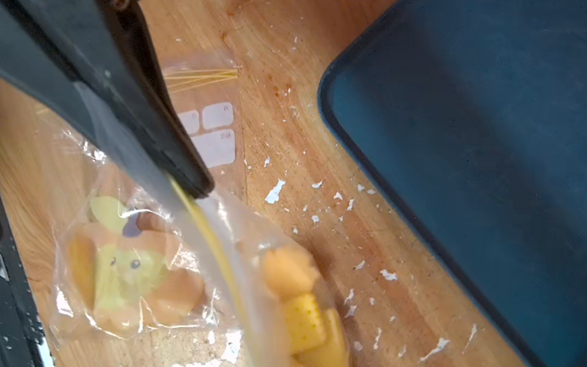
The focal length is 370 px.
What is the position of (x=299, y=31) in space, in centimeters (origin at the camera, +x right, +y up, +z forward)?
(0.4, 11.4, 32.2)

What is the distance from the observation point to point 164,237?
300 millimetres

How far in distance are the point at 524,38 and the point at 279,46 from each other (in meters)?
0.179

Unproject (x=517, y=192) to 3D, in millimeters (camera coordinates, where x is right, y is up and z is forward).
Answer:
(146, -6, 244)

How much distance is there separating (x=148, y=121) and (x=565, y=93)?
271 millimetres

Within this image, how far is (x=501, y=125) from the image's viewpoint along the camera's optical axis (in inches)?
10.15

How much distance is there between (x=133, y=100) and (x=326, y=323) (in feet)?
0.577

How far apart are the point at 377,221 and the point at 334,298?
0.060 meters

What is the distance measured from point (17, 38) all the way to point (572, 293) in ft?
0.927

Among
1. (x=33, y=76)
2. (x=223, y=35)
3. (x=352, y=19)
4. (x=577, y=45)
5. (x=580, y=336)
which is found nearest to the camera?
(x=33, y=76)

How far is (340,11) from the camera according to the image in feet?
1.043

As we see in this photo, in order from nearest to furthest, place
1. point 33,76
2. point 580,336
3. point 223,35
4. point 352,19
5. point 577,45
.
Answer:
point 33,76
point 580,336
point 577,45
point 352,19
point 223,35

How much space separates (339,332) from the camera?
0.749ft

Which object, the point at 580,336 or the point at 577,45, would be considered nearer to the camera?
the point at 580,336

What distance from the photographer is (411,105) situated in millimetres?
277

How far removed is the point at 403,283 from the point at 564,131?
0.137 m

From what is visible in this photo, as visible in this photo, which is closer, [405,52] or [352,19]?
[405,52]

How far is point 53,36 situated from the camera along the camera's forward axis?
8.6cm

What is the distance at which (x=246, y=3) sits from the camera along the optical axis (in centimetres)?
34.2

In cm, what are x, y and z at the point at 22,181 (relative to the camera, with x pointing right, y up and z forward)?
(-25.7, 0.1, 35.2)

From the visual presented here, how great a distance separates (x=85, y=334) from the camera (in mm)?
294

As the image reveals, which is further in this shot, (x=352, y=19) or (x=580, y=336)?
(x=352, y=19)

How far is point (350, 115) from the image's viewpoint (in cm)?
28.8
